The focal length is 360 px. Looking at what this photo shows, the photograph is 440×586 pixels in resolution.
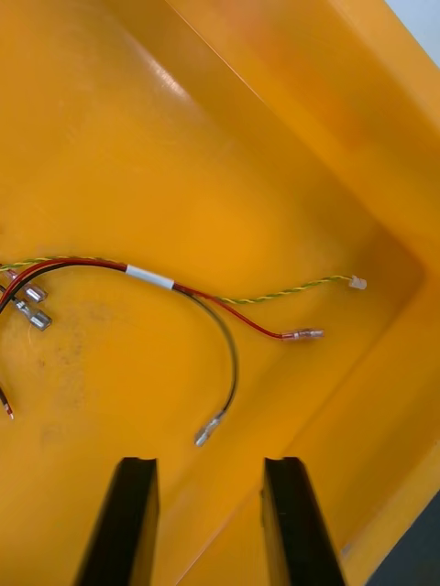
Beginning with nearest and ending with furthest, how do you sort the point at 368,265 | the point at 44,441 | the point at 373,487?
the point at 373,487
the point at 44,441
the point at 368,265

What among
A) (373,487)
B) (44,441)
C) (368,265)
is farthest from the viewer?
(368,265)

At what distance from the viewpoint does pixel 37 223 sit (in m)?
0.165

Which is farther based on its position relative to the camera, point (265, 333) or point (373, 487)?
point (265, 333)

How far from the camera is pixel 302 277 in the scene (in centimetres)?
19.3

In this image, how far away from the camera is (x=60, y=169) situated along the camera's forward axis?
165mm

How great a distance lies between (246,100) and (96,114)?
7.2 centimetres

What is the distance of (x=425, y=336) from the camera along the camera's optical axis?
0.603ft

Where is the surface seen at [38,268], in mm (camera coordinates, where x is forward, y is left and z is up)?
(166, 80, 11)

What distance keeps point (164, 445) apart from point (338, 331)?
112mm

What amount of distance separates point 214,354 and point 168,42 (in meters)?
0.153

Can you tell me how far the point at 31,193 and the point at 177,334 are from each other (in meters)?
0.095

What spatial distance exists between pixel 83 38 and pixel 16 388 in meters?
0.164

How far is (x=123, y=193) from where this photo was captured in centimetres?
17.1

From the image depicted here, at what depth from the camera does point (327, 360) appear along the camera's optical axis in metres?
0.202

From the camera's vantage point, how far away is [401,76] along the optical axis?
122 millimetres

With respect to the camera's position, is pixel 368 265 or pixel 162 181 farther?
pixel 368 265

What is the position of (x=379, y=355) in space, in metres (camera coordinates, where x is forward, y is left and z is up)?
(0.198, -0.092, -0.035)

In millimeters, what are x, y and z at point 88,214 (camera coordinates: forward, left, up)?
(169, 58, 37)

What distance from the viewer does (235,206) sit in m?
0.182

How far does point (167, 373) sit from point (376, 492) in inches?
4.22

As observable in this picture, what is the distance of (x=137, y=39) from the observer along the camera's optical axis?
0.165m

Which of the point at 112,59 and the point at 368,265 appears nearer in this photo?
the point at 112,59
